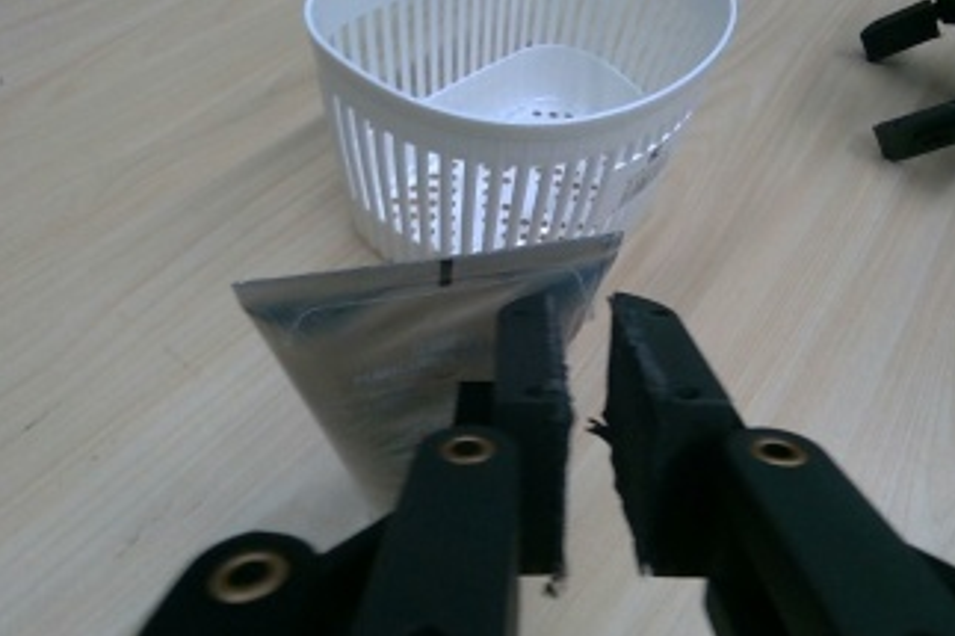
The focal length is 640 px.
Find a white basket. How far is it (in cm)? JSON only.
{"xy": [515, 60], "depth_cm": 31.7}
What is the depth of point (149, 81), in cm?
31.9
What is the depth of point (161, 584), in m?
0.197
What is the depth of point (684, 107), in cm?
22.3
